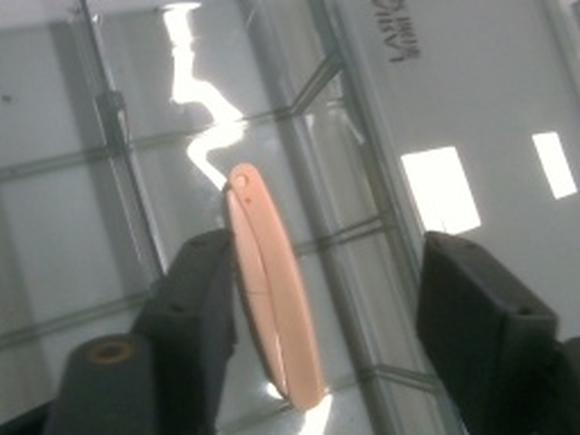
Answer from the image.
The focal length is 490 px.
- deeper object, the surface at x=438, y=128 vs the surface at x=429, y=250: The surface at x=438, y=128.
- deeper object, the surface at x=159, y=28 vs the surface at x=388, y=229: The surface at x=159, y=28.
- deeper object, the surface at x=161, y=343 vs the surface at x=363, y=161: The surface at x=363, y=161.
- the surface at x=116, y=109 camera range: 6.3 inches.
